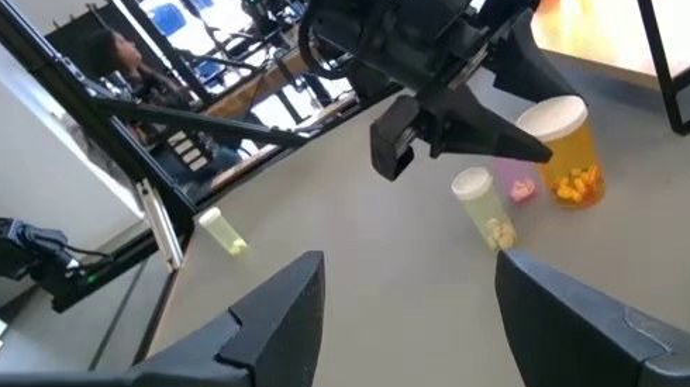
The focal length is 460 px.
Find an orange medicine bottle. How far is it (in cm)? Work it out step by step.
Position in the image: (571, 158)
Opposite edges: (545, 100), (590, 203)
Apparent size = √((590 - 545)² + (203 - 100)²) = 112 px
Real size ≈ 7.6 cm
Distance from the camera = focal length · real size / apparent size = 460 · 7.6 / 112 = 31.2 cm
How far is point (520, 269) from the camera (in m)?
0.092
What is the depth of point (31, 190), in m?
3.028
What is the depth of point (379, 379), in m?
0.293
